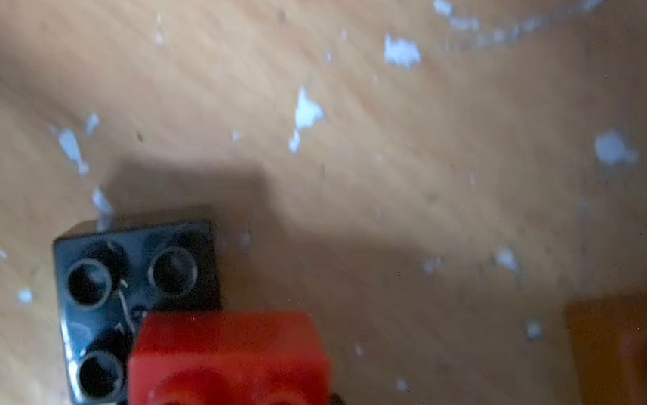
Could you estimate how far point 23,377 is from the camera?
0.119 meters

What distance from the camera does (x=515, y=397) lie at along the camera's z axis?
0.429 ft

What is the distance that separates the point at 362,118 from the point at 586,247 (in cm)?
5.5

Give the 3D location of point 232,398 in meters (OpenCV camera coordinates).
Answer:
(-0.014, 0.027, 0.079)

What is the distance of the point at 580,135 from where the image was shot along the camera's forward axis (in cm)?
12.8

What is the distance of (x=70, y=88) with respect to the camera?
11.5cm

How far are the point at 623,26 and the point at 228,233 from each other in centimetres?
9.9

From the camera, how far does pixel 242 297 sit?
12.3cm

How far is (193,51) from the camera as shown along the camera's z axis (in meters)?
0.118

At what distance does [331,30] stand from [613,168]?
0.223 ft

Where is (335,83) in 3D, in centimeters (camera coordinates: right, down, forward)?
(0.2, -2.7, 12.2)

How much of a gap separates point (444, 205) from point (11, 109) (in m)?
0.108

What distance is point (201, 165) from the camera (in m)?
0.120

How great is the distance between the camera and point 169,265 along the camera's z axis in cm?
9.8

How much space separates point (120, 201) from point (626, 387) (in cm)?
10.8

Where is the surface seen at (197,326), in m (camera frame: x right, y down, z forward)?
(-0.023, 0.020, 0.090)

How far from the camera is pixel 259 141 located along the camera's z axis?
0.121 meters

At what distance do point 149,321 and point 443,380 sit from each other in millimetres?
70
